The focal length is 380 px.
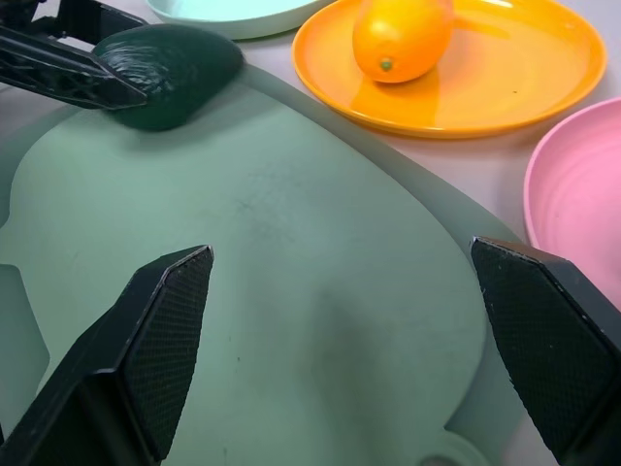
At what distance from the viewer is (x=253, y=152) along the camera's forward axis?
22.4cm

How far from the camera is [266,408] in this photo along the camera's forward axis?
139 millimetres

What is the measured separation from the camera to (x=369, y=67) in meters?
0.23

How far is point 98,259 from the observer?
187 millimetres

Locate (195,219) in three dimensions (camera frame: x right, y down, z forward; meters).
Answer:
(-0.057, -0.006, 0.197)

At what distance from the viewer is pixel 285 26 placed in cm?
30.1

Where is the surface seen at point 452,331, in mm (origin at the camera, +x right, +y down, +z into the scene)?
(57, 39, 149)

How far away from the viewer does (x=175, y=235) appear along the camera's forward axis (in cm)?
19.3

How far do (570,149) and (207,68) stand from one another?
20.0 centimetres

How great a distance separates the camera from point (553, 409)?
2.69 inches

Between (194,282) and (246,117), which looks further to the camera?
(246,117)

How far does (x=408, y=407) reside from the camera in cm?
13.4

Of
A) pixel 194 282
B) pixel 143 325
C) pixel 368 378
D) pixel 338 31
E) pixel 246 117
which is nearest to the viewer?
pixel 143 325

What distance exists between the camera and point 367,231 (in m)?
0.18

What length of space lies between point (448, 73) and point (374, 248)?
15.0 centimetres

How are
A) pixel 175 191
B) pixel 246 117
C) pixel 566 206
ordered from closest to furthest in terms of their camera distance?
pixel 566 206, pixel 175 191, pixel 246 117

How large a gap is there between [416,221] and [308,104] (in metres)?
0.11

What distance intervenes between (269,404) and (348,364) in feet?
0.11

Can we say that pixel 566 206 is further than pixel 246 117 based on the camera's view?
No

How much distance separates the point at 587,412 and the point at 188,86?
0.742 feet

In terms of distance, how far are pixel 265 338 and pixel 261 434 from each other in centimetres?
3.5

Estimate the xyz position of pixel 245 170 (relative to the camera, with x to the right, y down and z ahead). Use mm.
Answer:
(-33, -35, 216)

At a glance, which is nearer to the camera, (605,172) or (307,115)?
(605,172)
